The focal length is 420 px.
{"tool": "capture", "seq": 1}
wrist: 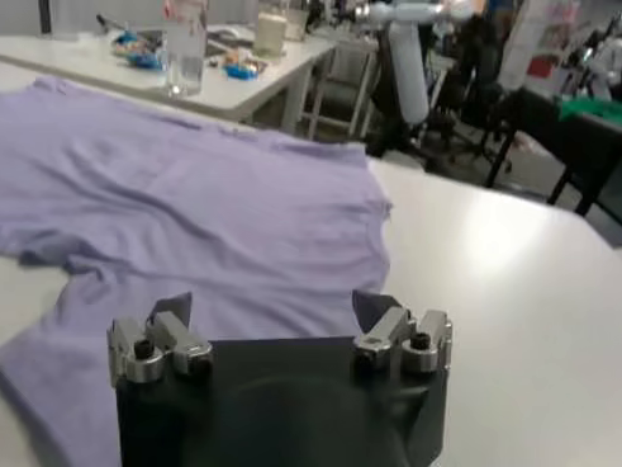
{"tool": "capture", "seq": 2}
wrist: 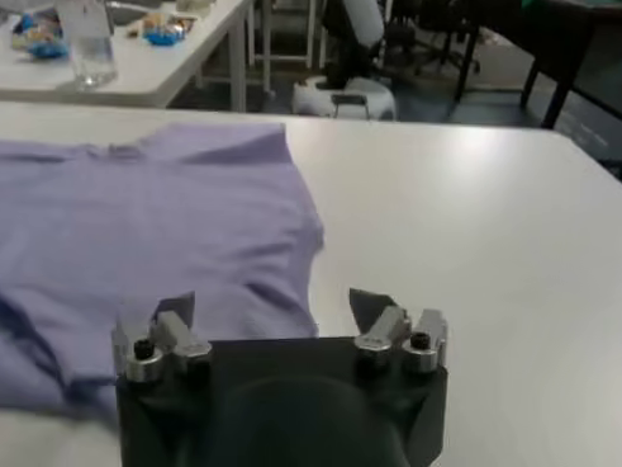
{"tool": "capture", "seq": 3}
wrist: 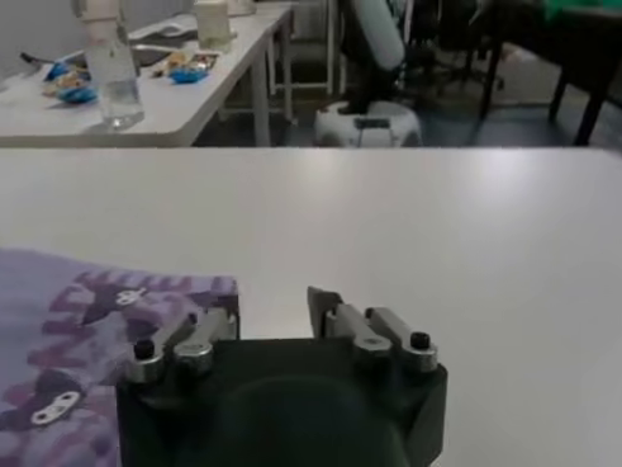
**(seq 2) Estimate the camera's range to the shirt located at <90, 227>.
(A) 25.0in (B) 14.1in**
(B) 14.1in

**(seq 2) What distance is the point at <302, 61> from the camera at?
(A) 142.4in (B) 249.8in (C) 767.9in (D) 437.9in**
(A) 142.4in

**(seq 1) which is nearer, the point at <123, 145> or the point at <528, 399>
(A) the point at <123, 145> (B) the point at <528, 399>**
(B) the point at <528, 399>

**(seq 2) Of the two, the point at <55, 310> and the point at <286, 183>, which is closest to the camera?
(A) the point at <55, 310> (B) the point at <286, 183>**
(A) the point at <55, 310>

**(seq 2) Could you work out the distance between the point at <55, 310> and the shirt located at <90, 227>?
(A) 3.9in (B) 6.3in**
(A) 3.9in

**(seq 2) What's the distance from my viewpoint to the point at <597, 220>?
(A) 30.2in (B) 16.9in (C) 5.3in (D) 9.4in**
(B) 16.9in

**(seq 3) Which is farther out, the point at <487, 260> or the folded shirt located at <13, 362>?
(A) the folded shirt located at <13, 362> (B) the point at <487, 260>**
(B) the point at <487, 260>

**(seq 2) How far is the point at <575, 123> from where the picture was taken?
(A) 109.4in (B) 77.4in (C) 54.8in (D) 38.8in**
(A) 109.4in

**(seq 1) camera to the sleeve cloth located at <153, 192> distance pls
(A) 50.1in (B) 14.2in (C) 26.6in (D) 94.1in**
(B) 14.2in

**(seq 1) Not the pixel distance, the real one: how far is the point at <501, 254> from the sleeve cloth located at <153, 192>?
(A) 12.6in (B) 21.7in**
(A) 12.6in

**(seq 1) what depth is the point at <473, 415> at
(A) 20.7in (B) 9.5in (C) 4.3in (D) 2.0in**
(B) 9.5in

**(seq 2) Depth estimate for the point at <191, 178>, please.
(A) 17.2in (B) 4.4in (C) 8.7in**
(A) 17.2in

